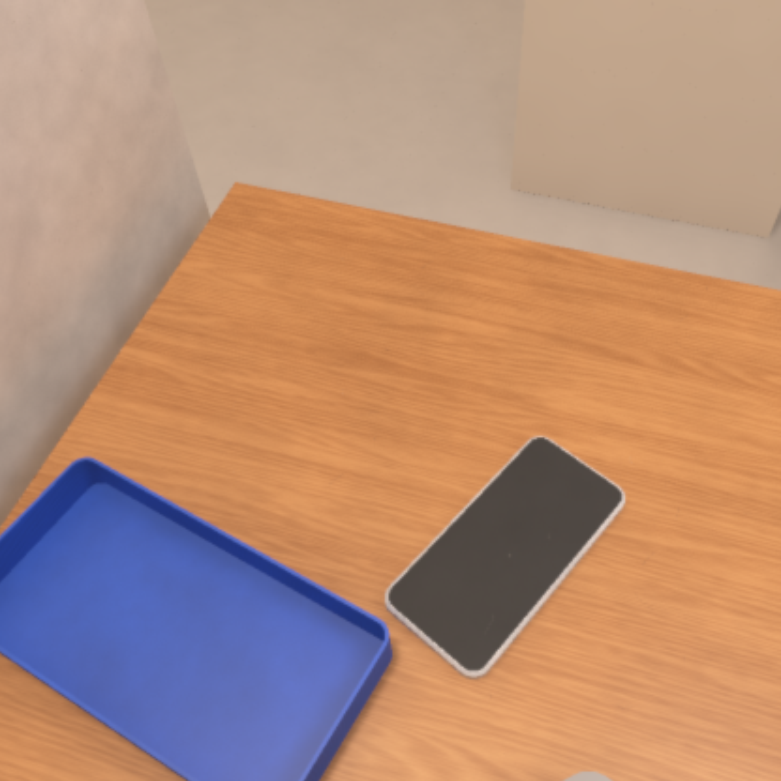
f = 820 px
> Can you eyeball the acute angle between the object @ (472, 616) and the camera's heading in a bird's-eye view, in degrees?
48
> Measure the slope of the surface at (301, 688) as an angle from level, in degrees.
0
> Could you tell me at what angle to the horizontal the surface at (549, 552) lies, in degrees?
0
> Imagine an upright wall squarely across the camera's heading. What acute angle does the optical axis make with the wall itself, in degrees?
36
